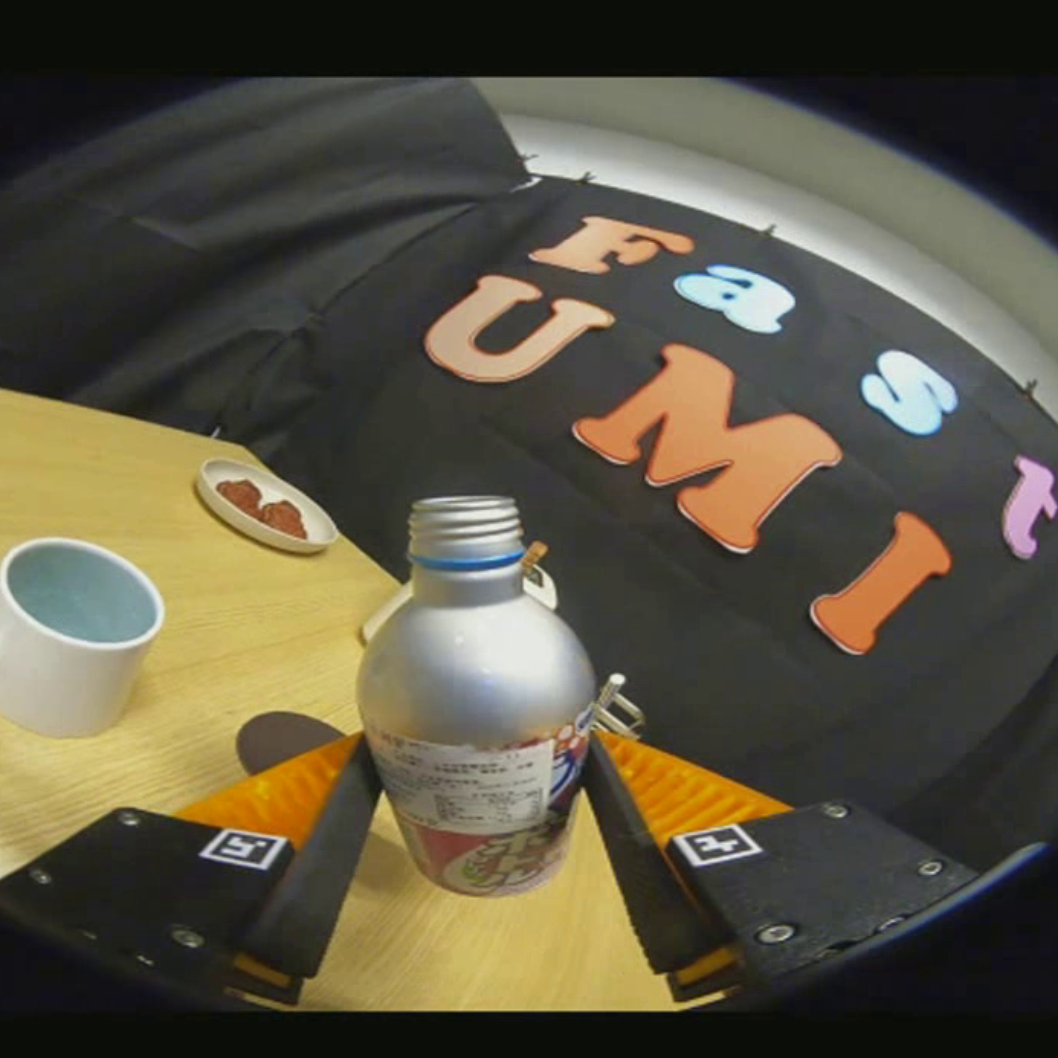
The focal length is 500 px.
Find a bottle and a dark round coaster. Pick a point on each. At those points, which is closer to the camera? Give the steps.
Bottle: at (477, 680), depth ~ 10.7 cm
Dark round coaster: at (280, 733), depth ~ 28.9 cm
Comparison: 10.7 < 28.9
Closer to the camera: bottle
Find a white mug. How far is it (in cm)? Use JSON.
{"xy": [49, 672], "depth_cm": 13.8}
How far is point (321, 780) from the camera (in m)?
0.115
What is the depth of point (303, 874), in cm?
7.1
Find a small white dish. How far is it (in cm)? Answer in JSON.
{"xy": [219, 470], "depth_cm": 51.5}
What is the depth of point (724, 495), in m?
0.548
